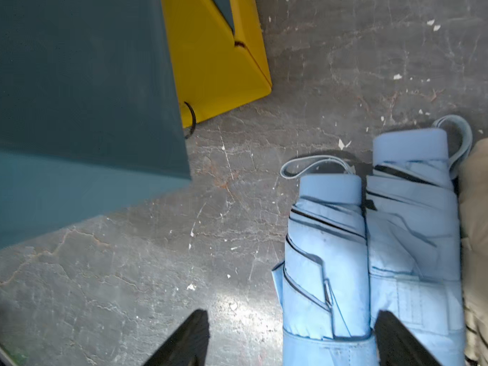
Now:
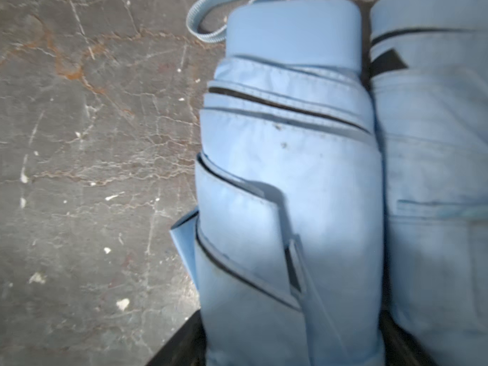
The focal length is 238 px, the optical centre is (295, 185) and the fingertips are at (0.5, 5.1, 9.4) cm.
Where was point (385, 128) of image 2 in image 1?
[368, 234]
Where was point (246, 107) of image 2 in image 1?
[309, 221]
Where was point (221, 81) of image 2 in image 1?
[299, 208]
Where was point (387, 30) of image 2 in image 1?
[370, 191]
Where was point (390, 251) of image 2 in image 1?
[370, 289]
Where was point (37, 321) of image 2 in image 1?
[187, 310]
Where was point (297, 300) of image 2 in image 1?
[328, 307]
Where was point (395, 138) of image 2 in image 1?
[372, 239]
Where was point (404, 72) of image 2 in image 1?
[375, 212]
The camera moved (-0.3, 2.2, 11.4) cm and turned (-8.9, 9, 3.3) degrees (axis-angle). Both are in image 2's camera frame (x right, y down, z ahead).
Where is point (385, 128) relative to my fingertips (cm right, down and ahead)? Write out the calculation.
Same point in image 1: (368, 234)
Lens distortion: small, but non-square pixels can throw off triangulation
Depth: about 8.0 cm
Right of the camera = (x - centre x) * depth / focal length = (385 - 295) * 8.0 / 238 = 3.0 cm
Down from the camera = (y - centre y) * depth / focal length = (128 - 185) * 8.0 / 238 = -1.9 cm
Offset = (right, down, depth) - fingertips = (3.0, -1.9, 8.0) - (0.5, 5.1, 9.4) = (2.5, -7.0, -1.4) cm
Between the fingers? no
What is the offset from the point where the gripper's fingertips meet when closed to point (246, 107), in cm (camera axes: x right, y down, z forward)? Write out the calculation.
Same point in image 1: (309, 221)
Lens distortion: small, but non-square pixels can throw off triangulation
Depth: about 7.6 cm
Right of the camera: about -1.6 cm
Down from the camera: about -2.3 cm
Offset = (right, down, depth) - fingertips = (-1.6, -2.3, 7.6) - (0.5, 5.1, 9.4) = (-2.1, -7.4, -1.8) cm
Between the fingers? no
